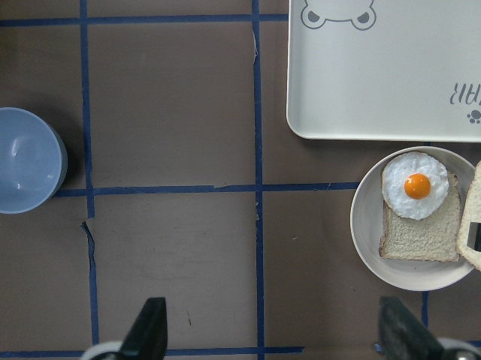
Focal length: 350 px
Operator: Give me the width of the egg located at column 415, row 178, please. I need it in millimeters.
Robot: Approximately 91 mm.
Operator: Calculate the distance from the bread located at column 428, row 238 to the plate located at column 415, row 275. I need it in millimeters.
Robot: Approximately 58 mm.
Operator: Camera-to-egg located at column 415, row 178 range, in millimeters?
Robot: Approximately 464 mm.
